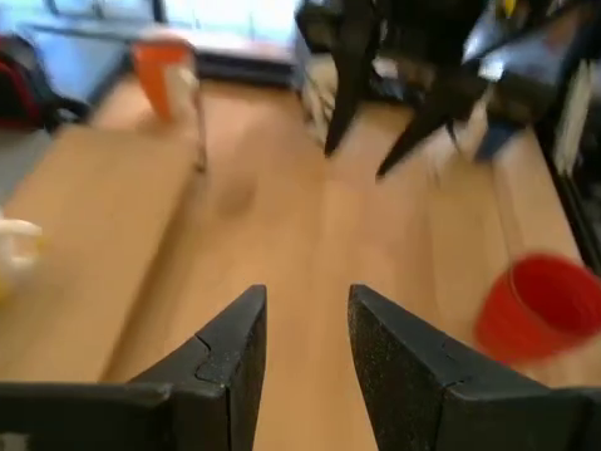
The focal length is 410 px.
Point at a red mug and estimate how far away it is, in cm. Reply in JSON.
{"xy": [547, 308], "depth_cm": 39.4}
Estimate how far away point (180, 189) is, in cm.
49.2
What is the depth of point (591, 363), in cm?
42.5
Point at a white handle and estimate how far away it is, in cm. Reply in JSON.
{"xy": [6, 226], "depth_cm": 34.1}
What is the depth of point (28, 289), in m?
0.398
